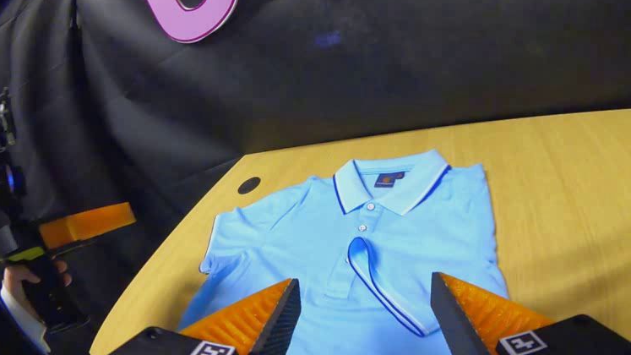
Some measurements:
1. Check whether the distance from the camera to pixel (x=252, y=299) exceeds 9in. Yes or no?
No
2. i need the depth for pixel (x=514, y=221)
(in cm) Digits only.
21.8
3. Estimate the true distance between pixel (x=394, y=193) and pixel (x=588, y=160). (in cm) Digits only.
27.5
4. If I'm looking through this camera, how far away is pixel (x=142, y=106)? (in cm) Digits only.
54.2
